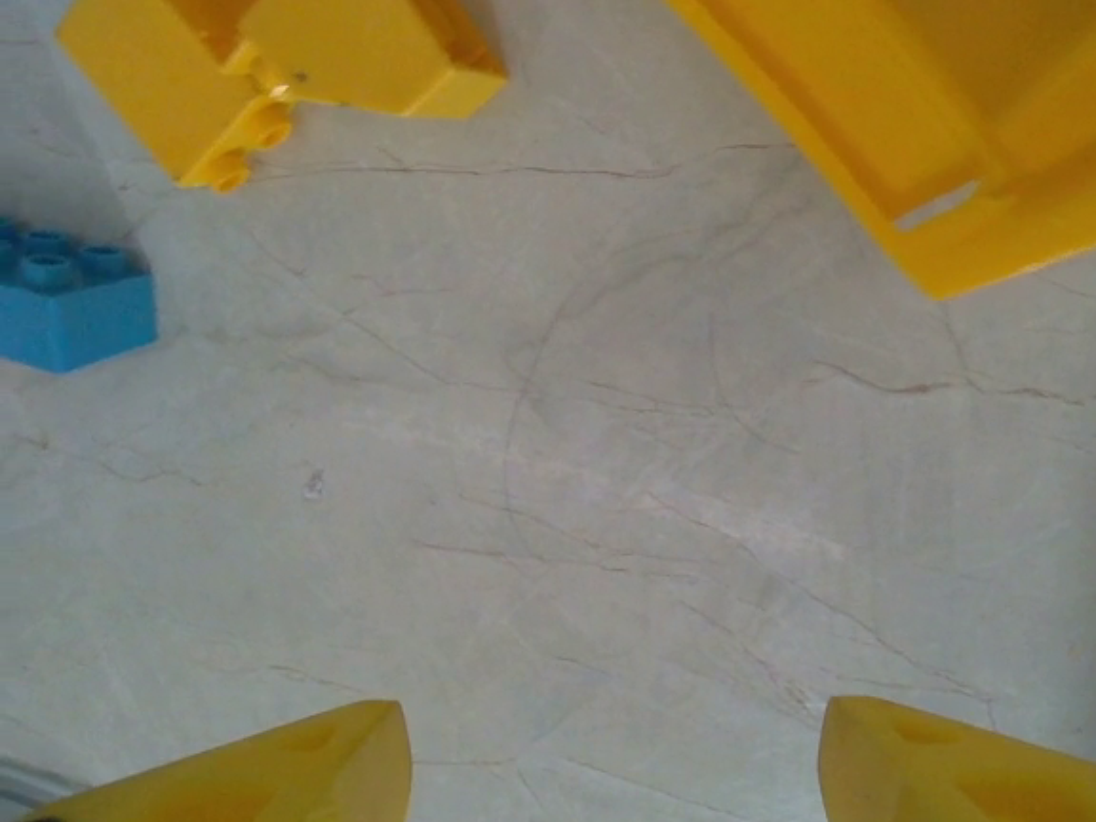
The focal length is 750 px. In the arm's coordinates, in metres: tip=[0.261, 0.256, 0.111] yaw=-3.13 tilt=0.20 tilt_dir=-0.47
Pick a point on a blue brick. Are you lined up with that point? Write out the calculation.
Blue brick: at (67, 290)
Spot straight below the gripper: (681, 455)
Gap right in the image ≈ -0.140 m
Gap up in the image ≈ 0.043 m
Image right, in the arm's axes = (cos(yaw), sin(yaw)) = (cos(-3.13), sin(-3.13)) = (-1.000, -0.012)
Image up, in the arm's axes = (-sin(yaw), cos(yaw)) = (0.012, -1.000)
Move = gap right · image right + gap up · image up = -0.140 · (-1.000, -0.012) + 0.043 · (0.012, -1.000) = (0.141, -0.041) m
New position = tip + move = (0.261, 0.256) + (0.141, -0.041) = (0.402, 0.215) m
Distance to move = √(0.141² + (-0.041)²) = 0.147 m
Lined up (within 0.02 m)? 0.147 ≥ 0.02, so no
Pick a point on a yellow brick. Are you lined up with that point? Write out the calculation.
Yellow brick: at (288, 75)
Spot straight below the gripper: (681, 455)
Gap right in the image ≈ -0.070 m
Gap up in the image ≈ 0.084 m
Image right, in the arm's axes = (cos(yaw), sin(yaw)) = (cos(-3.13), sin(-3.13)) = (-1.000, -0.012)
Image up, in the arm's axes = (-sin(yaw), cos(yaw)) = (0.012, -1.000)
Move = gap right · image right + gap up · image up = -0.070 · (-1.000, -0.012) + 0.084 · (0.012, -1.000) = (0.071, -0.083) m
New position = tip + move = (0.261, 0.256) + (0.071, -0.083) = (0.332, 0.173) m
Distance to move = √(0.071² + (-0.083)²) = 0.109 m
Lined up (within 0.02 m)? 0.109 ≥ 0.02, so no
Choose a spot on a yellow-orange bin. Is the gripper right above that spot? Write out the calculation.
Yellow-orange bin: at (990, 130)
Spot straight below the gripper: (681, 455)
Gap right in the image ≈ 0.048 m
Gap up in the image ≈ 0.071 m
Image right, in the arm's axes = (cos(yaw), sin(yaw)) = (cos(-3.13), sin(-3.13)) = (-1.000, -0.012)
Image up, in the arm's axes = (-sin(yaw), cos(yaw)) = (0.012, -1.000)
Move = gap right · image right + gap up · image up = 0.048 · (-1.000, -0.012) + 0.071 · (0.012, -1.000) = (-0.047, -0.072) m
New position = tip + move = (0.261, 0.256) + (-0.047, -0.072) = (0.214, 0.184) m
Distance to move = √((-0.047)² + (-0.072)²) = 0.086 m
Lined up (within 0.02 m)? 0.086 ≥ 0.02, so no
